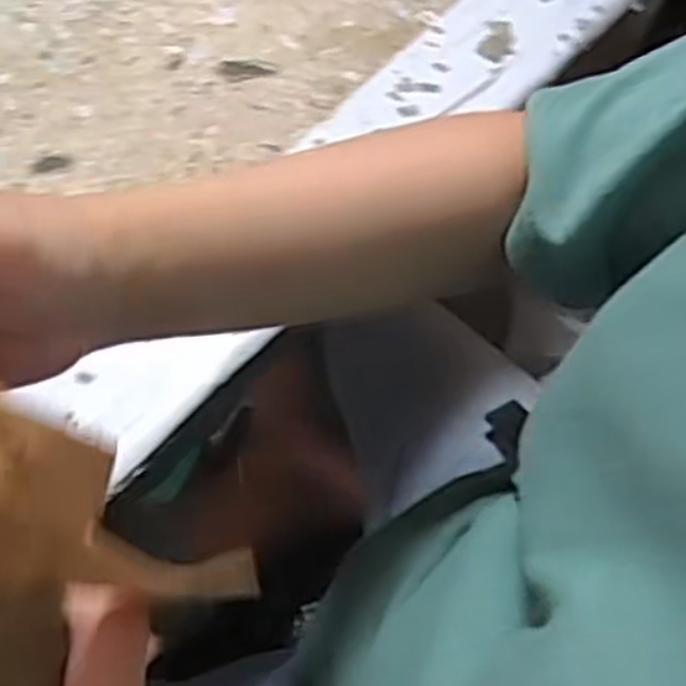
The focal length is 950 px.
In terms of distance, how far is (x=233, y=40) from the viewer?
494mm

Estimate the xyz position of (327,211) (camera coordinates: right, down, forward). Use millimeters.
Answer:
(-6, -43, 311)

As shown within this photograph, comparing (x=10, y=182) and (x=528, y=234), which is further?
(x=10, y=182)

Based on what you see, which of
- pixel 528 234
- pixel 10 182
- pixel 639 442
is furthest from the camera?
pixel 10 182

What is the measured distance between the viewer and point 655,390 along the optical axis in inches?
9.43

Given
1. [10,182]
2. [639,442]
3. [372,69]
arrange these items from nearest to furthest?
[639,442], [10,182], [372,69]

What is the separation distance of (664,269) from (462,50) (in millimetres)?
282

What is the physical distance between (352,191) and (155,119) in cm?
18.0

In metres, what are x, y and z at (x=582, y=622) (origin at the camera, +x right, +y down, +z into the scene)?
(0.052, 0.063, 0.231)

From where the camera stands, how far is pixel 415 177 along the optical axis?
0.339m

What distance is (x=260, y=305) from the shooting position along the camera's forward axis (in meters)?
0.304

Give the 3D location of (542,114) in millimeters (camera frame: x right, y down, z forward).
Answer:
(71, -85, 366)

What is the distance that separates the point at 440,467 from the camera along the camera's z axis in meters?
0.598

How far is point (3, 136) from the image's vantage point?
17.31 inches

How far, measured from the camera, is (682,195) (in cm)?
32.6

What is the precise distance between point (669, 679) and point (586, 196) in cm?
17.2

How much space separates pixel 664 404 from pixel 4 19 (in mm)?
400

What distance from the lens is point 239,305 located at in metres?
0.297

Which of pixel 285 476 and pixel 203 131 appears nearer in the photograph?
pixel 203 131

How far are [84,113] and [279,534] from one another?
28.2 centimetres

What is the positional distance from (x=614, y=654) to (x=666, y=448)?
0.047m

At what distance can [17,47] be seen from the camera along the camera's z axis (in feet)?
1.553
